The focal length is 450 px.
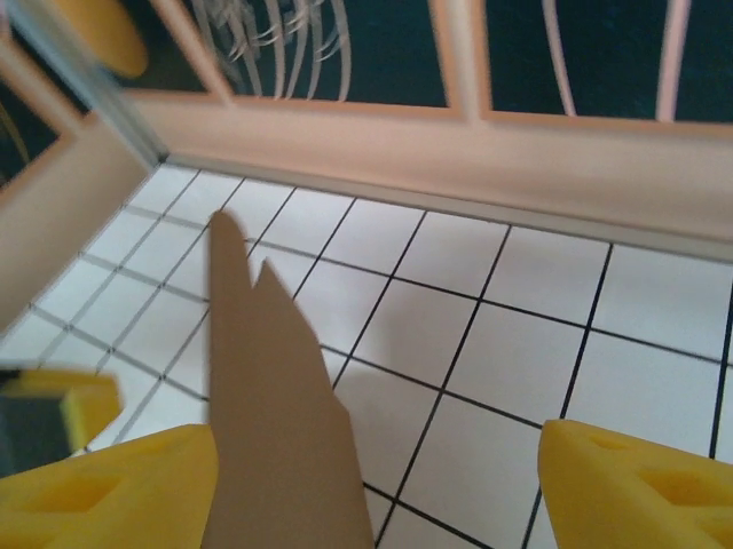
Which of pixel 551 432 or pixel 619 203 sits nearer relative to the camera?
pixel 551 432

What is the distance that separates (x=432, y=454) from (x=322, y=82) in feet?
1.317

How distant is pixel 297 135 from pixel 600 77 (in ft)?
1.222

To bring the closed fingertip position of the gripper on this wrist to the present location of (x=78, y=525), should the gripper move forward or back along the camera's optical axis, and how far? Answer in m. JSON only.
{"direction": "back", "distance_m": 0.036}

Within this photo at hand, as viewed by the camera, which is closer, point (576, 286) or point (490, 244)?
point (576, 286)

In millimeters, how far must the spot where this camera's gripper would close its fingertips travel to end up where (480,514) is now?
302

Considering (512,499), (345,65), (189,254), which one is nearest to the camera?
(512,499)

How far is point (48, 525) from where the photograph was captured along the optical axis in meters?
0.058

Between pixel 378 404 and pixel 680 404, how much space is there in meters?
0.243

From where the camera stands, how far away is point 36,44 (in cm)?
64.0

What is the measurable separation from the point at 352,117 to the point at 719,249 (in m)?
0.392

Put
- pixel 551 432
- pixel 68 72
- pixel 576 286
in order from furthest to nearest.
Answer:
pixel 68 72, pixel 576 286, pixel 551 432

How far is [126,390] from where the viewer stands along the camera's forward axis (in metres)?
0.514

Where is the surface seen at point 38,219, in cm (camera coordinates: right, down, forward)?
(-50.5, -9.3, 68.9)

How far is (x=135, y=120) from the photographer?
0.758 meters

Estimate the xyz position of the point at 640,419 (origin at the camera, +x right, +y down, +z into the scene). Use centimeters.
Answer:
(21.3, 10.9, 34.8)

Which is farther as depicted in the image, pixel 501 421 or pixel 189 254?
pixel 189 254

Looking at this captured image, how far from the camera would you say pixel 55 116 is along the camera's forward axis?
2.246 ft

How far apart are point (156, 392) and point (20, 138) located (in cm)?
45.5

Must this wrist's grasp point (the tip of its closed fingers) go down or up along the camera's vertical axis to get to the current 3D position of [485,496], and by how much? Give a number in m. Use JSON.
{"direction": "down", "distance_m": 0.135}

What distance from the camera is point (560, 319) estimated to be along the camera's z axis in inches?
16.23

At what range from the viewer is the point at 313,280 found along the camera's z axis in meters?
0.524

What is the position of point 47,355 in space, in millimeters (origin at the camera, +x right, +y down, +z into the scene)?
(-416, 99, 585)

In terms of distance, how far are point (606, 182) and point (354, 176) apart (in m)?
0.305

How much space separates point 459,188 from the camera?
53.4 centimetres

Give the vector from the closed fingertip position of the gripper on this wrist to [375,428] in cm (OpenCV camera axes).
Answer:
(0.6, 10.0, 31.3)

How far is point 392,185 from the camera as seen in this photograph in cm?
58.4
